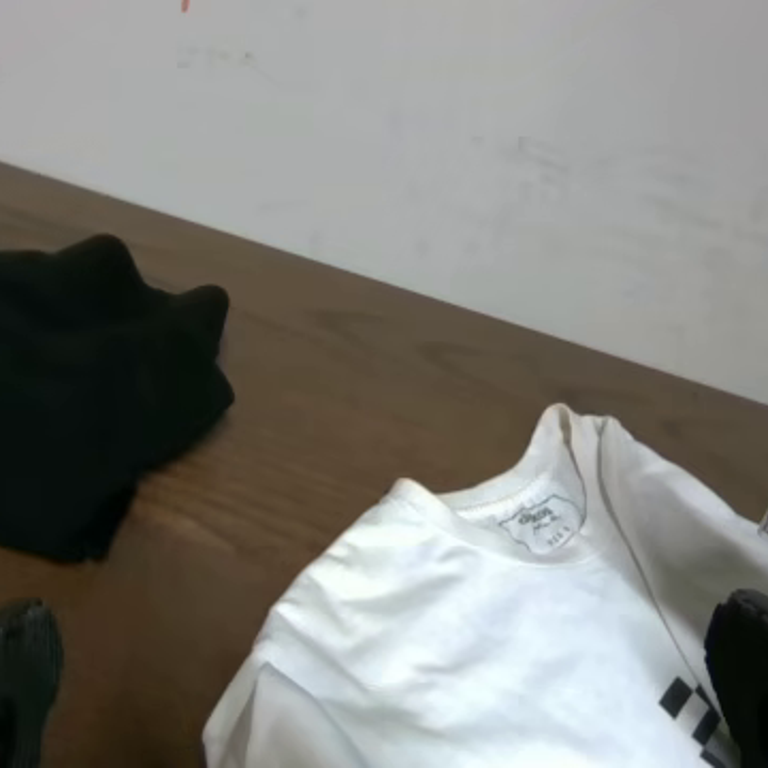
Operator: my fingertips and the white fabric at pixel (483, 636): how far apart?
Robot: 22.0 centimeters
